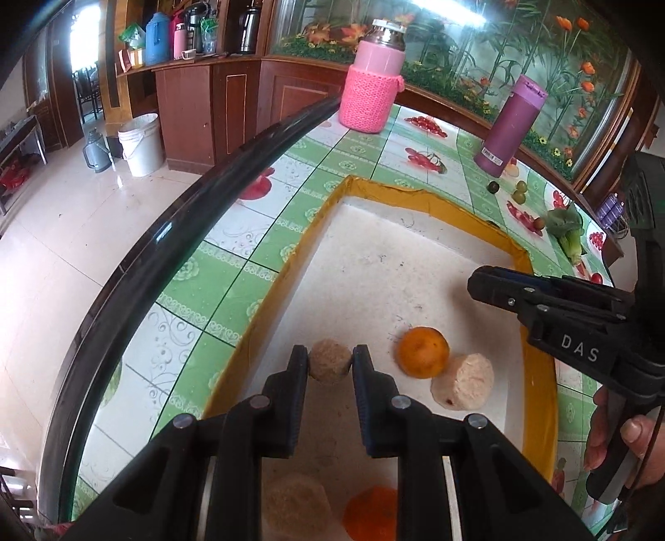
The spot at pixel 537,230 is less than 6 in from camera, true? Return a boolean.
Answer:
False
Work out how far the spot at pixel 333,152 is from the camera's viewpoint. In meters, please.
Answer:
0.279 m.
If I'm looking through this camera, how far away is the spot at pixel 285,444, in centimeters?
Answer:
6.2 cm.
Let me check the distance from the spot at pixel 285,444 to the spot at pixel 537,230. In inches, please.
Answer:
18.1 in.
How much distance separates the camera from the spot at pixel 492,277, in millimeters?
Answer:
141 mm.
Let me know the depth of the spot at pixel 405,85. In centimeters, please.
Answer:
82.5 cm.
